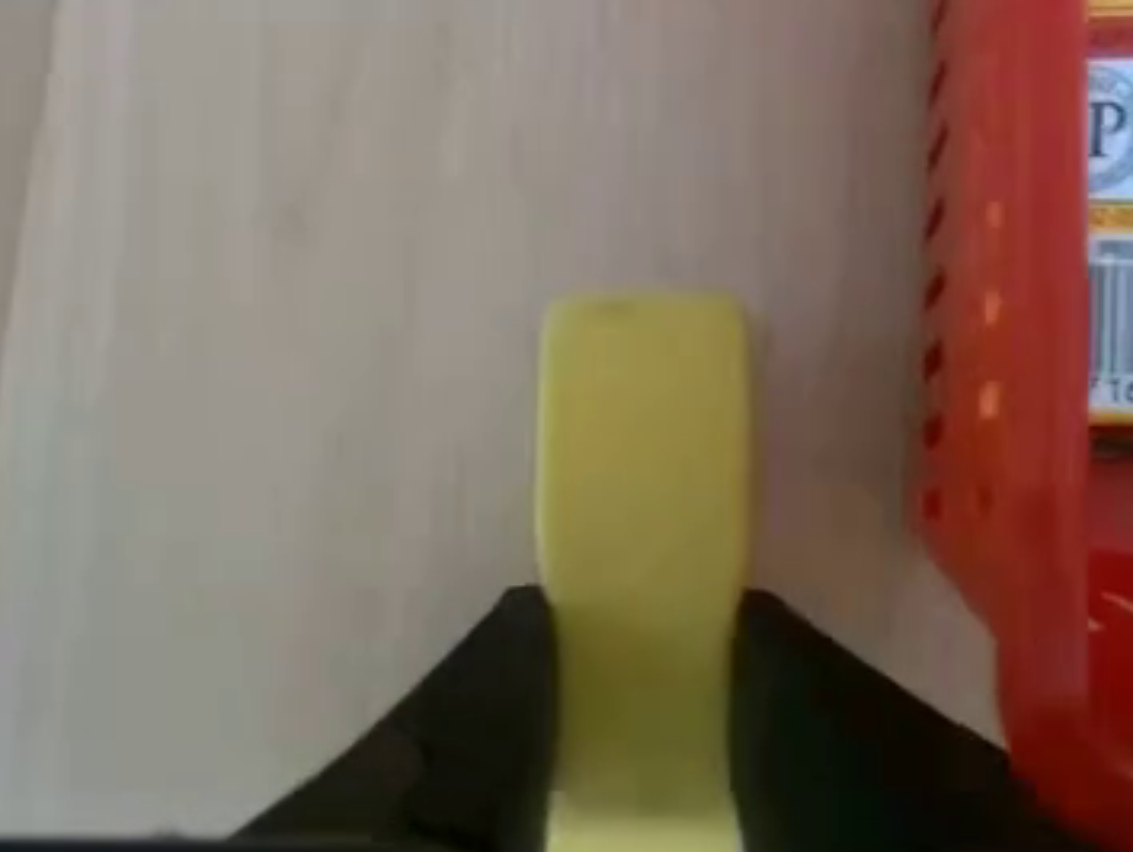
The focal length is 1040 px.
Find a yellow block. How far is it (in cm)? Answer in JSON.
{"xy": [641, 353], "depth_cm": 10.3}
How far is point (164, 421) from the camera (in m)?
0.115
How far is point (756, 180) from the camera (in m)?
0.112
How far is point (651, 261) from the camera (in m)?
0.112
